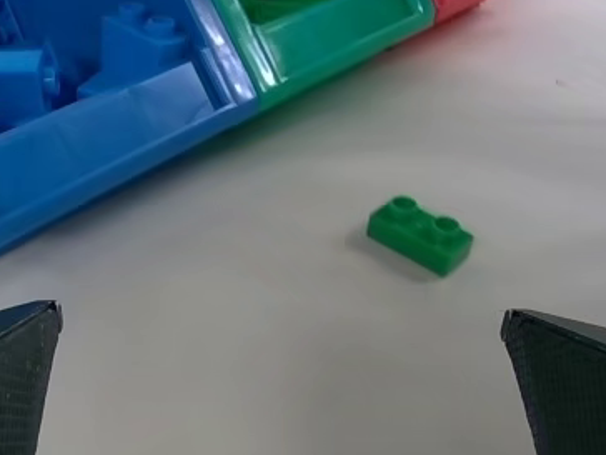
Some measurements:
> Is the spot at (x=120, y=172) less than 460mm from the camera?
yep
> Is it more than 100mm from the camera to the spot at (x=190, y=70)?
yep
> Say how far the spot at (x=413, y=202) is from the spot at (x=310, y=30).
87mm
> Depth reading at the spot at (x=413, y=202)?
226mm
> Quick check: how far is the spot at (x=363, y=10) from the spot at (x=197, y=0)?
86mm
